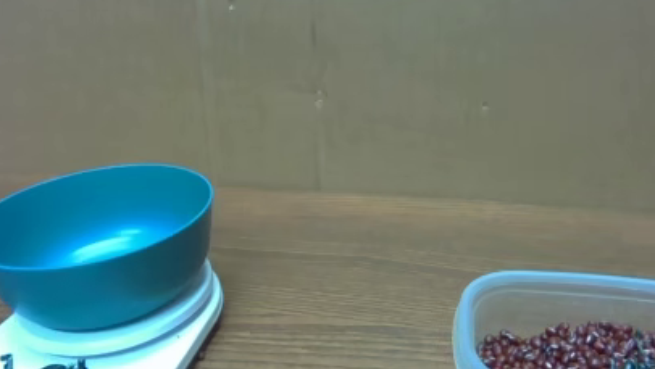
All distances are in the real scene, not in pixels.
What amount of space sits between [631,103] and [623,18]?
8.8cm

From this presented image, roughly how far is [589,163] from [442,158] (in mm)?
161

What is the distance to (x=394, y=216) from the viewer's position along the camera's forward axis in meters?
0.586

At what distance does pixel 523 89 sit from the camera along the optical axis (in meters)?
0.559

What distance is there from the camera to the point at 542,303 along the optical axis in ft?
1.078

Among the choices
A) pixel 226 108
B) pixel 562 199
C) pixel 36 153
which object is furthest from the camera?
pixel 36 153

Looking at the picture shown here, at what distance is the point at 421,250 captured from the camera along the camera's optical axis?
1.685 ft

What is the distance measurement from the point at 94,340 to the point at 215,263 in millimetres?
170

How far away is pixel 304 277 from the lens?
1.561ft

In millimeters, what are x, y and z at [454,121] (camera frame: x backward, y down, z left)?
(-590, -71, -144)

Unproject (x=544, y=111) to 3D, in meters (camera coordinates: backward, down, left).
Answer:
(-0.561, -0.079, -0.236)

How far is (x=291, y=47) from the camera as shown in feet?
1.993

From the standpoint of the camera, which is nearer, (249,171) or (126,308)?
(126,308)

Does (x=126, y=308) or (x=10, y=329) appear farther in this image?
(x=10, y=329)

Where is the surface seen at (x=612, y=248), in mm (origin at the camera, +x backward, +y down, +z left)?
(-497, 63, -279)

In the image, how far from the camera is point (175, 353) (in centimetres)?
35.5

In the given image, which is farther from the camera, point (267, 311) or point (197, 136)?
point (197, 136)

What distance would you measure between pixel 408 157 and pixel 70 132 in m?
0.460

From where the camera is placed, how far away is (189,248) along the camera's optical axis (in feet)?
1.192

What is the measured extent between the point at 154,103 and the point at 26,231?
0.296 meters

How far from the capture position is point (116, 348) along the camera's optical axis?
34.6 centimetres

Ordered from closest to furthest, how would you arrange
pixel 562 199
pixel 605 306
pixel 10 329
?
pixel 605 306 → pixel 10 329 → pixel 562 199

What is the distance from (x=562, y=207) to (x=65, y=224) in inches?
20.07
